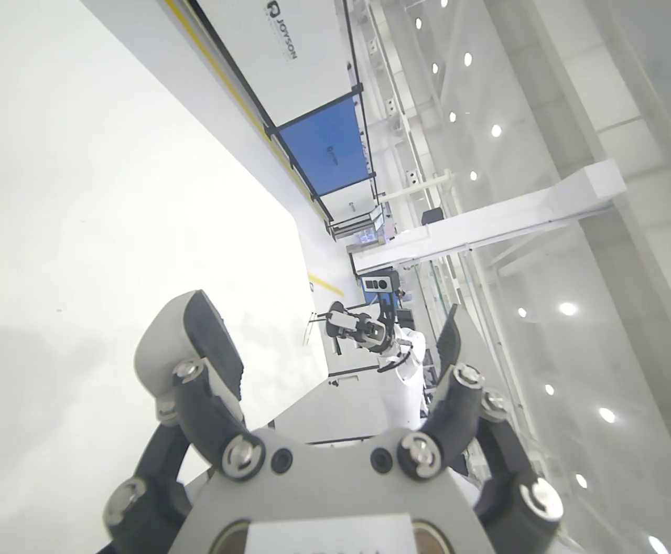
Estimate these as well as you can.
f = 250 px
(1) What's the distance from my viewpoint to the spot at pixel [569, 198], in cm? A rough figure will do.
Solution: 211
(2) Of the spot at pixel [377, 54] and the spot at pixel [327, 71], which sits deeper in the scene?
Solution: spot at pixel [377, 54]
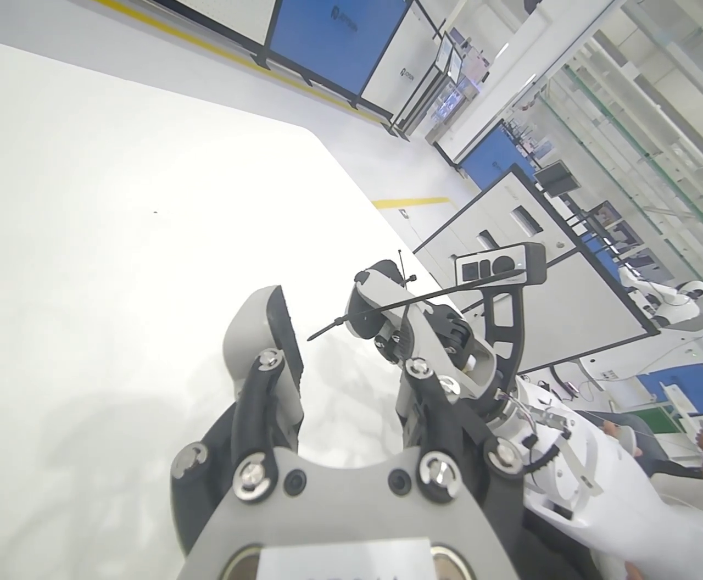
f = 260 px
(3) What's the distance from my viewpoint to the spot at pixel [397, 27], in cm? A rough figure will do.
Solution: 220
(4) Of the spot at pixel [126, 312] and the spot at pixel [197, 73], which sits deeper in the scene?
Solution: spot at pixel [197, 73]
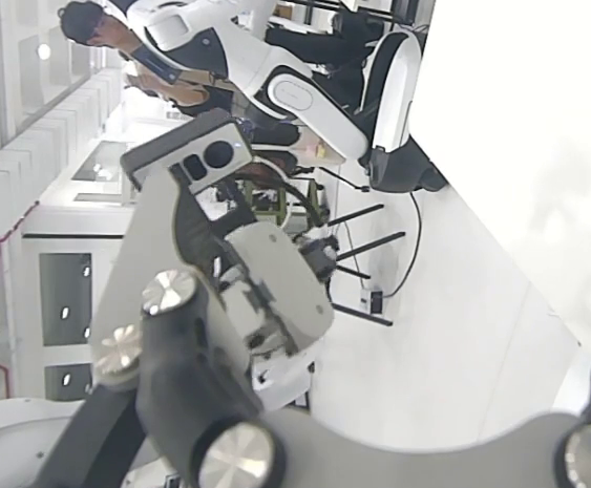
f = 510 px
(5) What's the distance from my viewpoint to the spot at pixel [387, 296], in cm? A rough figure will do.
Solution: 324
(6) Of the spot at pixel [531, 94] and the spot at pixel [266, 294], which sits deeper in the scene?
Solution: spot at pixel [531, 94]
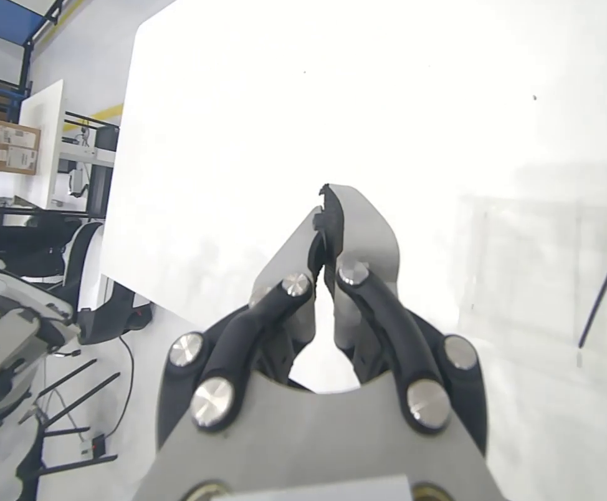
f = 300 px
(7) What's the distance from my viewpoint to the spot at pixel [63, 35], in cm? A rough figure will do.
Solution: 286
(8) Of the spot at pixel [452, 295] and the spot at pixel [157, 191], which sits deeper in the scene?
Solution: spot at pixel [157, 191]
